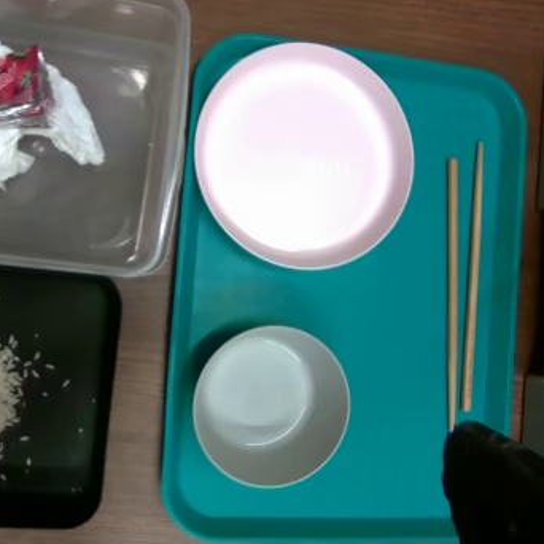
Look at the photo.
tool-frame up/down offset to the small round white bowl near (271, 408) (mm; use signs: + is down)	228
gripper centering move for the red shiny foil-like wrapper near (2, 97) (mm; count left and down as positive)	140, -15
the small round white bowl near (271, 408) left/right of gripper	right
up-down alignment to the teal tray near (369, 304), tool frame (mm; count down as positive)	161
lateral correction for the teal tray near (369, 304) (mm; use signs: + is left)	-146
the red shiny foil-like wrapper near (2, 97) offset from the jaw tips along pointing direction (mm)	304
